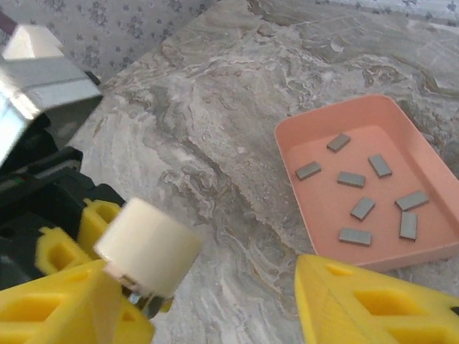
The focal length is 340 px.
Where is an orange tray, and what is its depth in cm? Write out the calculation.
Position in the image: (320, 224)
Edges: (299, 209), (444, 163)
Size in pixels = √((444 − 299)² + (209 − 163)²) = 152 px
Real size ≈ 13.7 cm
Distance = focal length × real size / size in pixels = 340 × 13.7 / 152 = 30.6 cm
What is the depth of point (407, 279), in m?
0.28
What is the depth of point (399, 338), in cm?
5.8
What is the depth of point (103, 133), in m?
0.56
